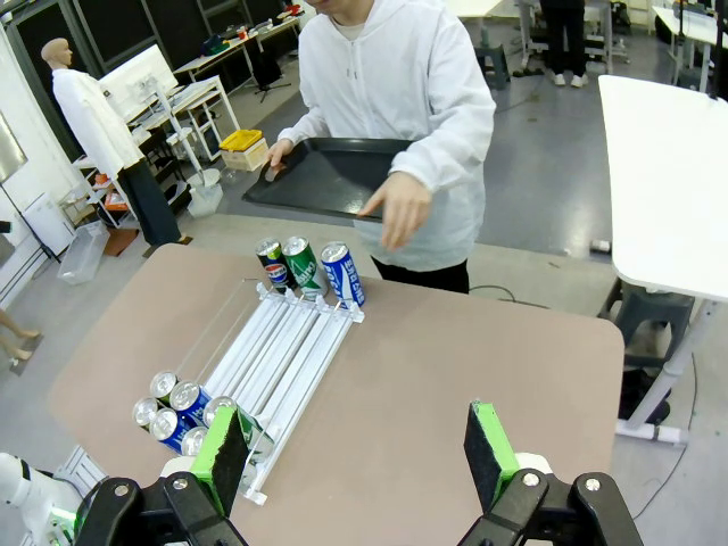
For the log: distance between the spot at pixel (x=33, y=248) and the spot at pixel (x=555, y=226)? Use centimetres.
440 cm

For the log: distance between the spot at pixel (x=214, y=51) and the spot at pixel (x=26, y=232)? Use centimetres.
267 cm

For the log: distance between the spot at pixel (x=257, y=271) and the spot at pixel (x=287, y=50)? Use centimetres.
553 cm

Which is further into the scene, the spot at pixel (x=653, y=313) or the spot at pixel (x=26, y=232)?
the spot at pixel (x=26, y=232)

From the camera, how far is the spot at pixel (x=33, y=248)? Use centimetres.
313 cm

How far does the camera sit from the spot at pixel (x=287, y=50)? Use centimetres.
525 cm

